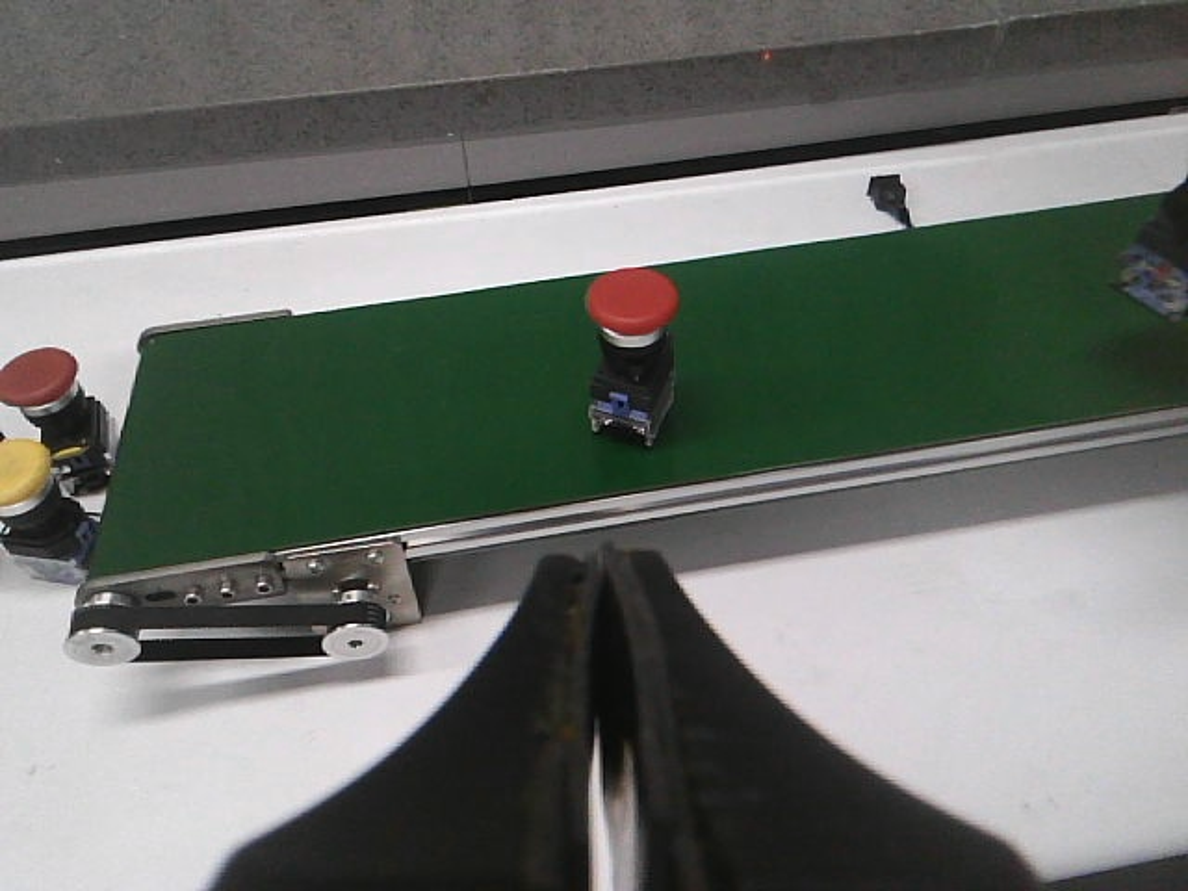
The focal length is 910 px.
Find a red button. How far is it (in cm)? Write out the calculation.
Position in the image: (628, 301)
Endpoints: (587, 301), (678, 301)
Apparent size = 678 - 587 = 91 px
Physical size: about 3.6 cm
Distance = focal length * physical size / apparent size = 910 * 3.6 / 91 = 36.0 cm
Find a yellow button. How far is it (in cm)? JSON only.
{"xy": [23, 455], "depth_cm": 41.4}
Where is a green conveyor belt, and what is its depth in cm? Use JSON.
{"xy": [418, 413], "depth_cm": 42.9}
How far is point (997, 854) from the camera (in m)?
0.060
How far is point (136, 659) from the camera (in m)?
0.378
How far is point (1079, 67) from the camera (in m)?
0.650
